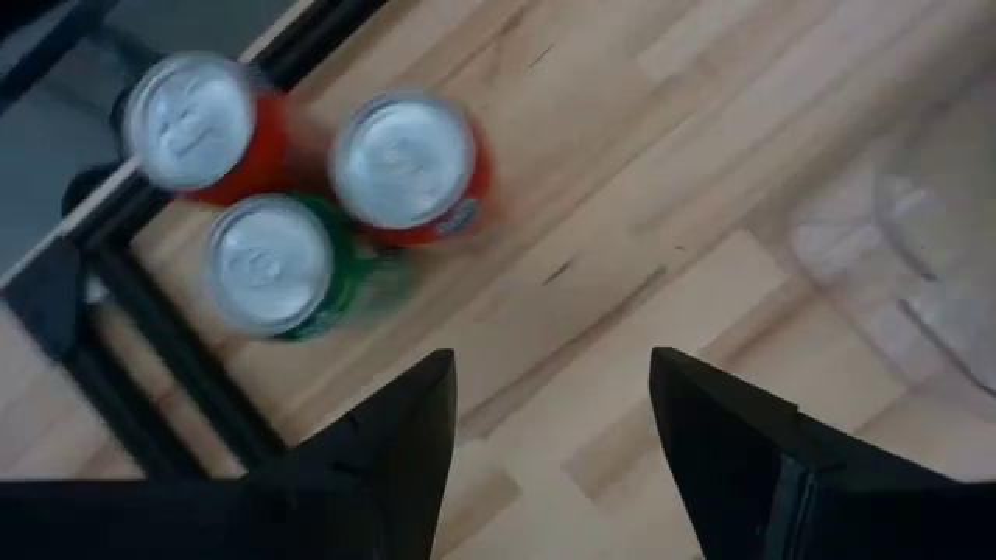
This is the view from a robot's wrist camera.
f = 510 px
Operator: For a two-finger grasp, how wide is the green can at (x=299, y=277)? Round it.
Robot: 2 in
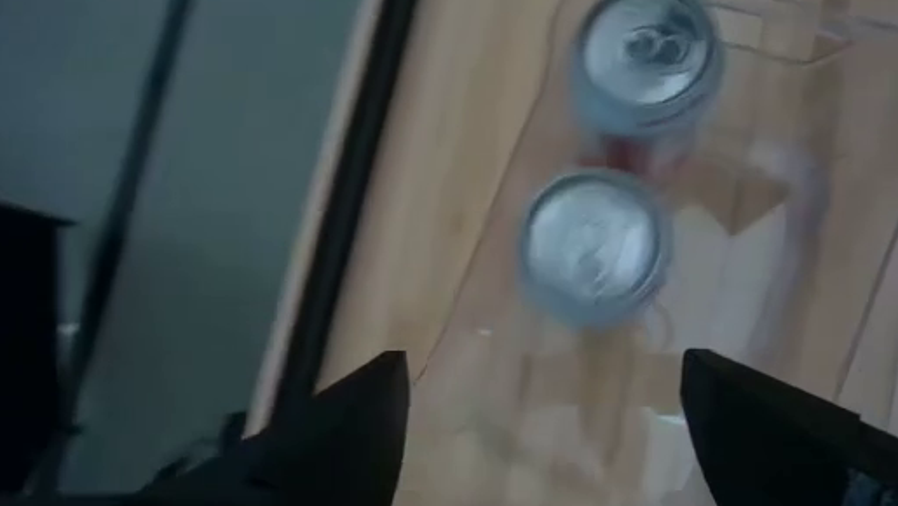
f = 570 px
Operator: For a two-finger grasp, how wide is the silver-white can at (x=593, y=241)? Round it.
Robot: 2 in
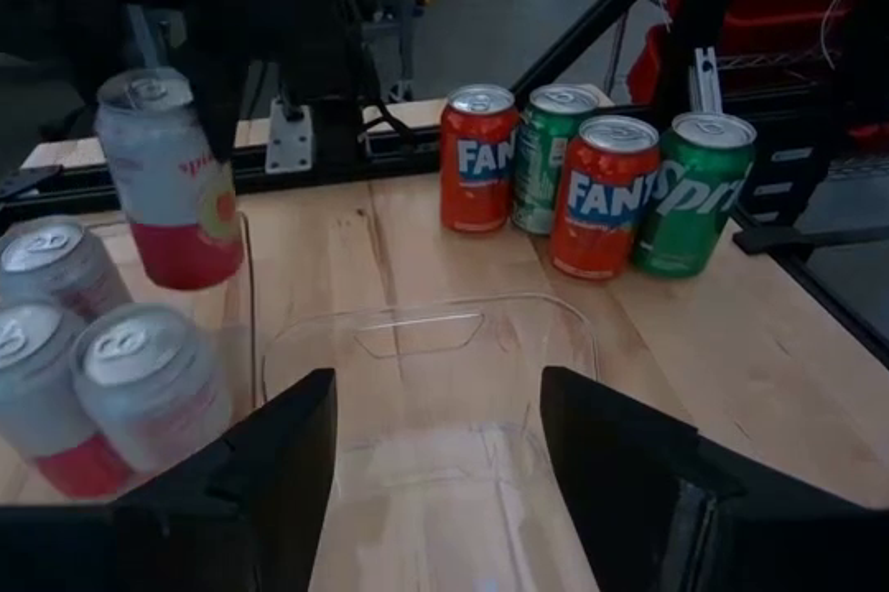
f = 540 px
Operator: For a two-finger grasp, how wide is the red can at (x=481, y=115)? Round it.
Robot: 2 in
